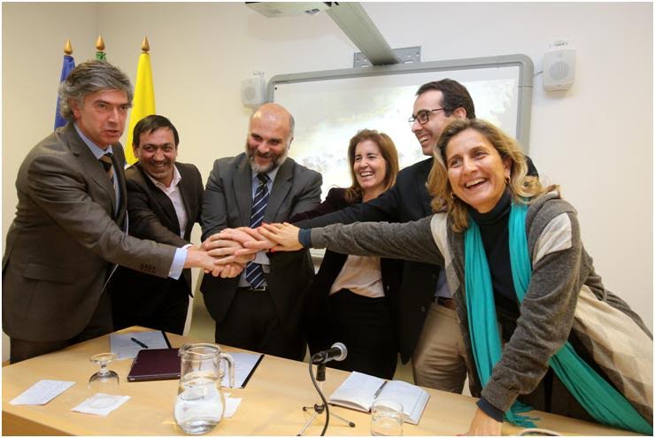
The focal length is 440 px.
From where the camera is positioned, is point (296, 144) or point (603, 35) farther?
point (296, 144)

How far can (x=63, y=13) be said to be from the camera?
160 inches

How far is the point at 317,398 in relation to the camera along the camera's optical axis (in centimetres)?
142

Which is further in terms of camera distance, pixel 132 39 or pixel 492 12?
pixel 132 39

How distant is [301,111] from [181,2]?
1733 mm

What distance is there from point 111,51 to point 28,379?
12.6ft

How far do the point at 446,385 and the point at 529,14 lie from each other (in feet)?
8.10

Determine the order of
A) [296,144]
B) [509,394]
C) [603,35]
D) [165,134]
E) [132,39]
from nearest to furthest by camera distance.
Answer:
[509,394], [165,134], [603,35], [296,144], [132,39]

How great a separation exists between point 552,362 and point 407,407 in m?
0.44

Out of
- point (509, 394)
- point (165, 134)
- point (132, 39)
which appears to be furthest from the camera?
point (132, 39)

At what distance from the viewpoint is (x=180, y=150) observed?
4098mm

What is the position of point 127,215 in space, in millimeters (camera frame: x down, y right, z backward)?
(-16, -912, -1999)

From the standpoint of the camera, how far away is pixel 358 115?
3373 mm

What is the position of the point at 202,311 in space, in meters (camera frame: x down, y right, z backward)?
(0.53, -0.73, -2.55)

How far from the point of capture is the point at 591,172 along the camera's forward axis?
9.17 ft

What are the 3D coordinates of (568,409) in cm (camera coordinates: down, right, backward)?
(59, 75, -137)

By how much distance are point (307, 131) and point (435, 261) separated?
7.11ft

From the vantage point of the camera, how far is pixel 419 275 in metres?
1.82

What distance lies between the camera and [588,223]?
282 cm

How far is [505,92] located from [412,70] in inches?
26.0

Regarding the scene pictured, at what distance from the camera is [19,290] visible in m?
1.74

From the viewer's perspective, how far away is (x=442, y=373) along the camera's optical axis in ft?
5.99

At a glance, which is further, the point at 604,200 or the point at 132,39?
the point at 132,39
